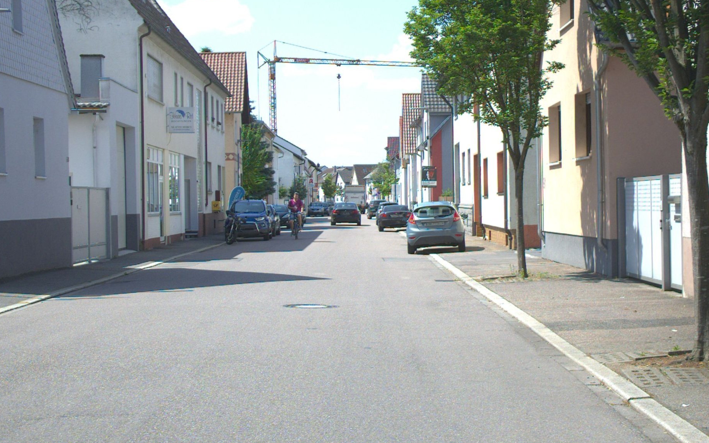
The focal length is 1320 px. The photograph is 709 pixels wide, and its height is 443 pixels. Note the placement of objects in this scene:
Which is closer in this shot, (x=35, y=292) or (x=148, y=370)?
(x=148, y=370)

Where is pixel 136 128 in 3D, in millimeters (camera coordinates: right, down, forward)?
(-6544, -2758, 39758)

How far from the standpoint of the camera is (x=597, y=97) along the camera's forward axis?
87.6 feet

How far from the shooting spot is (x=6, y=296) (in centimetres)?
2123

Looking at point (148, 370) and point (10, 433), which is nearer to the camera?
point (10, 433)

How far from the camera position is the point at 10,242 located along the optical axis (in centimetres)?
2527

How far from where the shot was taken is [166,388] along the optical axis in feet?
34.8

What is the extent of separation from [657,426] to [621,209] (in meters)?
14.8

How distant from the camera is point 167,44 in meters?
44.1

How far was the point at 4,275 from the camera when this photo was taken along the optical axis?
24980 mm

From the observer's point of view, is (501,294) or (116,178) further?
(116,178)

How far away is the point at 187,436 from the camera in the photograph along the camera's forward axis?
8519 mm

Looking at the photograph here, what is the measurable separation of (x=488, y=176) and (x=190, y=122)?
1176cm

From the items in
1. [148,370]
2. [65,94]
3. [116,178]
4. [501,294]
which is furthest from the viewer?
[116,178]

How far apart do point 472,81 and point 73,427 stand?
17723 mm

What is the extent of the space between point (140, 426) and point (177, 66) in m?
38.3

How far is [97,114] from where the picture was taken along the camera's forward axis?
3548cm

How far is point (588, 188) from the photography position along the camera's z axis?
26.7 meters

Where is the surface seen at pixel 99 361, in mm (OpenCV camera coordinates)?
(-2423, 1318, 12561)

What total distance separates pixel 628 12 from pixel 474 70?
37.9 feet

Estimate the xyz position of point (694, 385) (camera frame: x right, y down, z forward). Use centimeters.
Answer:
(268, 129, 1045)

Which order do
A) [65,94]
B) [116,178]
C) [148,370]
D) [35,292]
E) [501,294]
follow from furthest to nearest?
[116,178], [65,94], [35,292], [501,294], [148,370]

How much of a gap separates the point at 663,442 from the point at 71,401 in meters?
4.43
